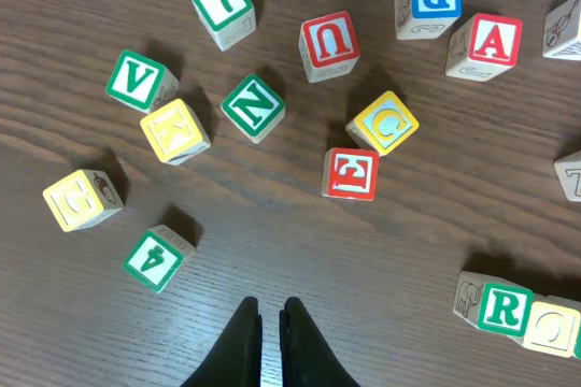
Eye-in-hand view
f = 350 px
Coming at the green-framed cube near (x=252, y=106) from the same side as the red-edged block near (x=350, y=168): is that the left or right in the camera image?
(1) right (2) left
(1)
If every pixel's x is replaced by image width minus x, does the red-edged block near (x=350, y=168) then sit to the left or right of the green-framed cube near (x=252, y=106)?
(1) left (2) right
(1)
